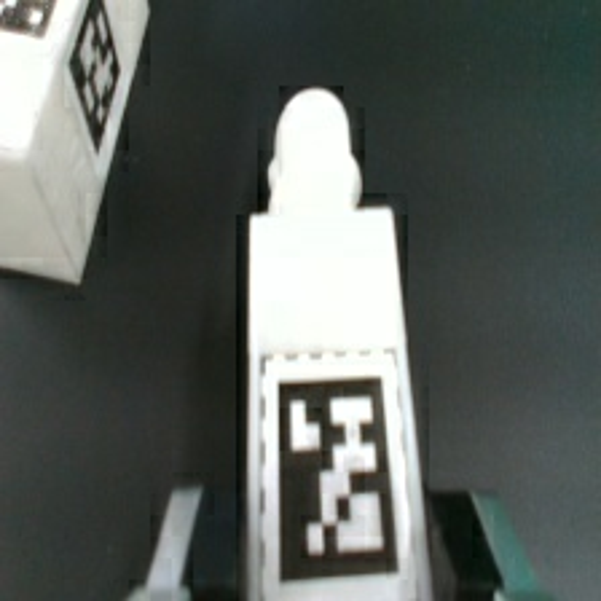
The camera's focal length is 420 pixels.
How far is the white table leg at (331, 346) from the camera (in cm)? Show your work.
True span ≈ 3.1 cm
Endpoints: (248, 346), (406, 346)
Apparent span = 406 - 248 = 158 px
Distance from the camera = focal length * true span / apparent span = 420 * 3.1 / 158 = 8.2 cm
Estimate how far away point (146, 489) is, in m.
0.10
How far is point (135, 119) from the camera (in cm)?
13.5
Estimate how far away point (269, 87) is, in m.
0.14
